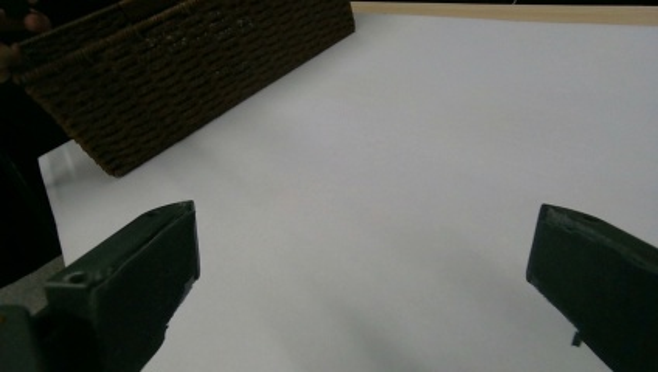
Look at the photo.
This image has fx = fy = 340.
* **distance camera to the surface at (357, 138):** 30.3 centimeters
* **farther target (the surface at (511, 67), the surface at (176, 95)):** the surface at (176, 95)
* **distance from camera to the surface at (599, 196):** 19.6 centimeters
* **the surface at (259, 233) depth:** 25.3 centimeters
